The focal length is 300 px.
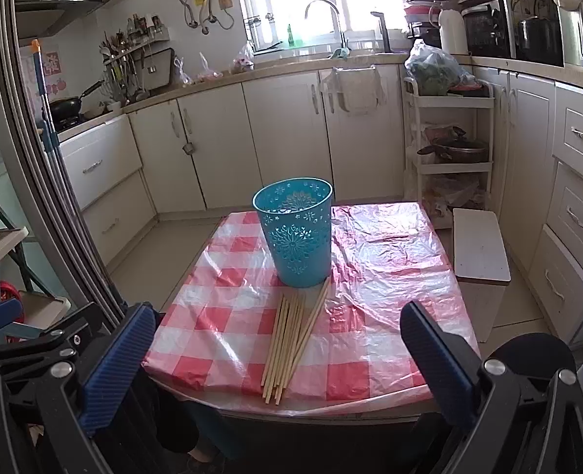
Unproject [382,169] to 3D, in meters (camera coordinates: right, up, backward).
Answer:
(0.446, 0.327, -1.396)

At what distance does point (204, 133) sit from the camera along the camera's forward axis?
1432 mm

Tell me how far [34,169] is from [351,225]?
0.682 metres

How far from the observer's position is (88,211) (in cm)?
119.0

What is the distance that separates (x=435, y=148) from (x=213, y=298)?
1.043 meters

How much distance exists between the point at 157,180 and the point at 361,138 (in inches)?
46.06

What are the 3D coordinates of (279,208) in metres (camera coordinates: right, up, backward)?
(-0.022, 0.052, -0.547)

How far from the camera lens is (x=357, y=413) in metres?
0.307

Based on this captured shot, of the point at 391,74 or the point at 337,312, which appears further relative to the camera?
the point at 391,74

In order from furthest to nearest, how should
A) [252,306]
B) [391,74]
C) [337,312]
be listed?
[391,74] → [252,306] → [337,312]

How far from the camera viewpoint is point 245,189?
5.223 feet

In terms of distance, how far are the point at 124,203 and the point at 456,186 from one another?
5.569 ft

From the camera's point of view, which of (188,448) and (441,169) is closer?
(188,448)

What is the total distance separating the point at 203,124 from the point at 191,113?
3.40 inches

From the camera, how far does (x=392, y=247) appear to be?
573 millimetres

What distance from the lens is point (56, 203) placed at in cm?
47.7

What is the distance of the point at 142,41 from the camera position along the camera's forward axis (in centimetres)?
151.7

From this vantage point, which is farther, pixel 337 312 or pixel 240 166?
pixel 240 166

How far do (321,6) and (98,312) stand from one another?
2.001 metres

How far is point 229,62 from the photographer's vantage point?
5.441ft

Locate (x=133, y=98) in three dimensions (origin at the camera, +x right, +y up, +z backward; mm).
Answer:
(-1059, 922, -1661)

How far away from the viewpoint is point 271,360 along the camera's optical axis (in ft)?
1.279

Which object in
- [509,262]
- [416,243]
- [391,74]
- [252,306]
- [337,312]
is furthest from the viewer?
[391,74]
